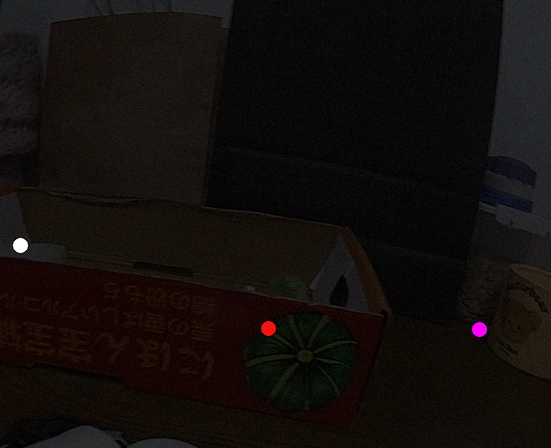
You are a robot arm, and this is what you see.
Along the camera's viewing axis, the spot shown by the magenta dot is twenty inches out.
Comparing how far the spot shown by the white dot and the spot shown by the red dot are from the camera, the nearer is the spot shown by the red dot.
